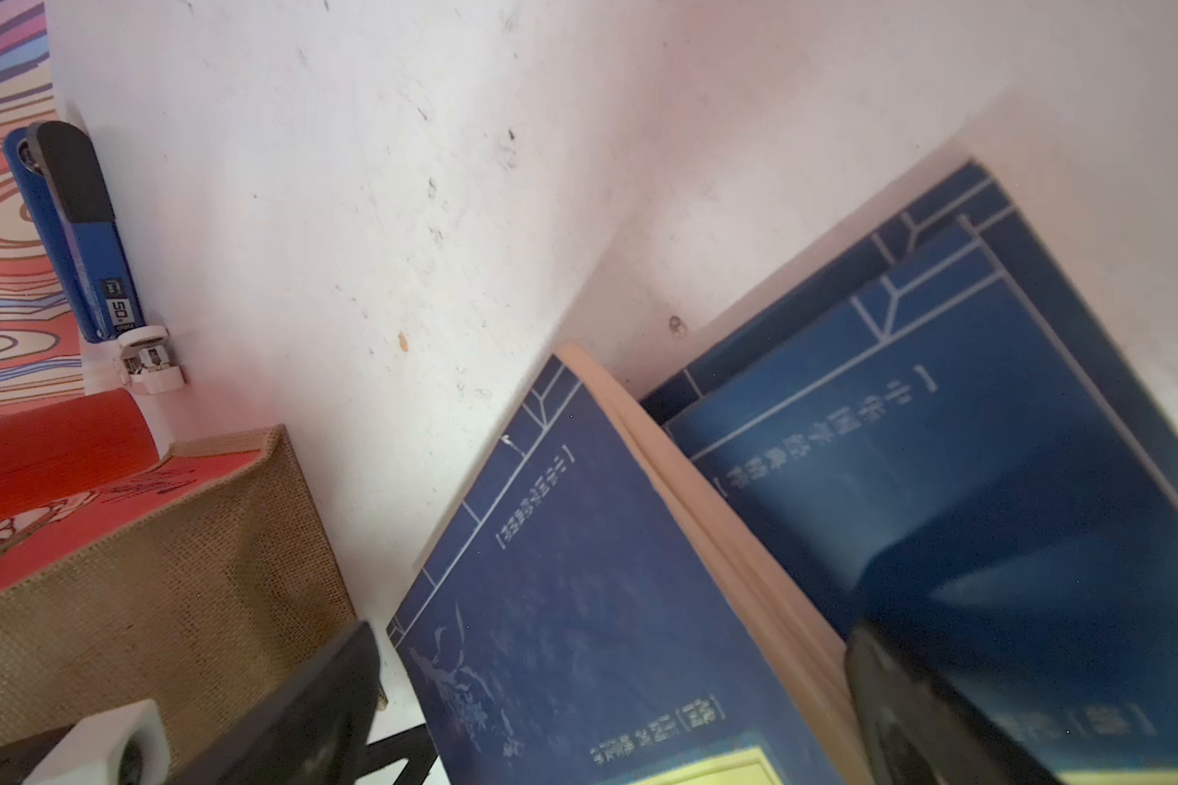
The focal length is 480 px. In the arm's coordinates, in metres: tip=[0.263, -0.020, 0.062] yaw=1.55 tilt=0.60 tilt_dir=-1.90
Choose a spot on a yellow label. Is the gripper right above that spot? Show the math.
Yellow label: at (736, 777)
Spot straight below the gripper: (664, 585)
Offset right in the image ≈ 0.021 m
Offset up in the image ≈ -0.038 m
Image right, in the arm's axes = (cos(yaw), sin(yaw)) = (cos(1.55), sin(1.55)) = (0.021, 1.000)
Image up, in the arm's axes = (-sin(yaw), cos(yaw)) = (-1.000, 0.021)
Move = offset right × image right + offset up × image up = 0.021 × (0.021, 1.000) + (-0.038) × (-1.000, 0.021) = (0.038, 0.020) m
Goal = tip + move = (0.263, -0.020) + (0.038, 0.020) = (0.301, 0.000) m
Length of the move = √(0.038² + 0.020²) = 0.043 m
Lined up (within 0.02 m)? 0.043 ≥ 0.02, so no
